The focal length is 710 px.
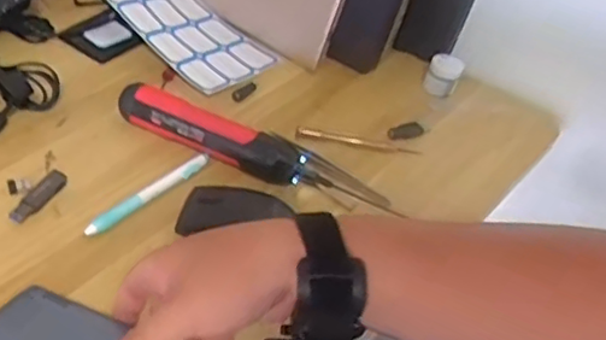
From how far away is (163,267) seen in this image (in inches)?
15.26

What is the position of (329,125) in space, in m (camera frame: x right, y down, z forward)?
(0.021, -0.039, 0.661)

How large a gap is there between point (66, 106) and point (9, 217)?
0.151 metres

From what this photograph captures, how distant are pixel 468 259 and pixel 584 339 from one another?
6.8 cm

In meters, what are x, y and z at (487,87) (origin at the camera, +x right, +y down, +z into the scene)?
(0.173, -0.079, 0.748)

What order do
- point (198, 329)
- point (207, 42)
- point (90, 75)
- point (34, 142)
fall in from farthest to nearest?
point (207, 42) → point (90, 75) → point (34, 142) → point (198, 329)

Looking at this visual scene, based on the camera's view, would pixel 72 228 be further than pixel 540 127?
No

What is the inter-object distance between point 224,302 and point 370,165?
0.292 m

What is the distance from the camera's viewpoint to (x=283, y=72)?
2.346 feet

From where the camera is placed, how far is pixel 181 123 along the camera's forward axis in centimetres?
59.4

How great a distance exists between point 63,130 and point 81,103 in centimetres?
4.2

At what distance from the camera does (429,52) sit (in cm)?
77.6

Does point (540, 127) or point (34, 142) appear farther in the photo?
point (540, 127)

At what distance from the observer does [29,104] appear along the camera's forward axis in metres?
0.610

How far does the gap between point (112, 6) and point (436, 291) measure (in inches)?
18.17

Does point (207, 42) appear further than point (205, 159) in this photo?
Yes

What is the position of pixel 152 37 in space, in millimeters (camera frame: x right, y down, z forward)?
(-150, -132, 696)

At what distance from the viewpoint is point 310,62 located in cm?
76.7

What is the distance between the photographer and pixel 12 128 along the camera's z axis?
582 mm

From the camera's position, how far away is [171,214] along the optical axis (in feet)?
1.773

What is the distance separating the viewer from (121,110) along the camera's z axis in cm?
61.1

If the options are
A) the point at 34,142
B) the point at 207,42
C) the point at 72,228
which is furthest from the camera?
the point at 207,42

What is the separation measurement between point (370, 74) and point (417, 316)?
37.8cm
